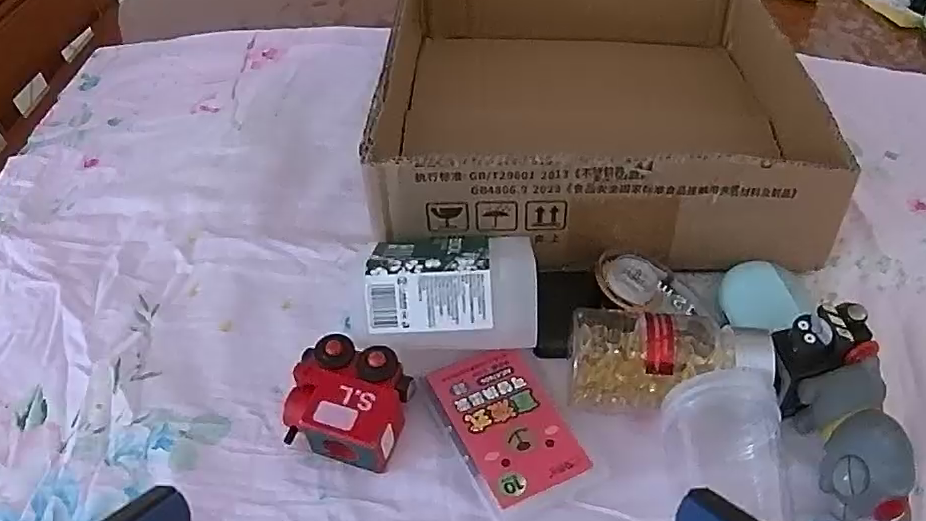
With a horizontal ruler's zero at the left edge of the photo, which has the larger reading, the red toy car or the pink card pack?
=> The pink card pack.
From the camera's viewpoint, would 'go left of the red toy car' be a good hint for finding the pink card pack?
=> No.
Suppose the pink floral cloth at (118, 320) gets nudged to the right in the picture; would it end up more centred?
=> Yes.
